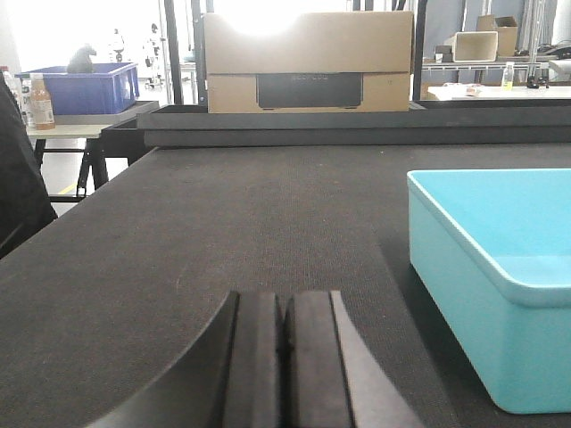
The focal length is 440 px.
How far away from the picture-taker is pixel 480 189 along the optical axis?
1.543ft

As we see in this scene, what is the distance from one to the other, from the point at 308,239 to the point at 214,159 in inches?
19.13

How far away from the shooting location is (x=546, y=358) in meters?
0.264

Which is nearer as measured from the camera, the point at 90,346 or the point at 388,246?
the point at 90,346

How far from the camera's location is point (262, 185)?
774mm

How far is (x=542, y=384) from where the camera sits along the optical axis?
271 mm

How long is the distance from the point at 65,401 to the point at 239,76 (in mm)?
956

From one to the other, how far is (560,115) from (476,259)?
948mm

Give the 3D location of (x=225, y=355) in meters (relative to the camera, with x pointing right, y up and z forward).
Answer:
(-0.009, -0.030, 0.082)

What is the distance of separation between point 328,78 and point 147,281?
83.3cm

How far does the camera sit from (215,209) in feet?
2.203

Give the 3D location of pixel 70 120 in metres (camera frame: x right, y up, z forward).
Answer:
(-0.821, 0.295, 1.780)

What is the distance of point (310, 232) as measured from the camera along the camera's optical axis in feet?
1.890

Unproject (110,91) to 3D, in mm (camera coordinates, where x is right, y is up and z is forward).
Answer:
(-643, 402, 1731)

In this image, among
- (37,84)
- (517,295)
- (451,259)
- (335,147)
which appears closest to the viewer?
(517,295)

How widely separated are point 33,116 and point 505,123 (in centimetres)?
156.9

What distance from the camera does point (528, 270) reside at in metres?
0.461

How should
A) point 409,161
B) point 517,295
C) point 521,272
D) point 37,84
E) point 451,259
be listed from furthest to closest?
1. point 37,84
2. point 409,161
3. point 521,272
4. point 451,259
5. point 517,295

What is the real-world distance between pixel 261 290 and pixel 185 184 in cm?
41.1

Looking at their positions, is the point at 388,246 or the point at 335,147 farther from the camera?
the point at 335,147

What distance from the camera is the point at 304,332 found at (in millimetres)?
88

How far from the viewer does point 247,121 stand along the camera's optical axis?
1074 millimetres
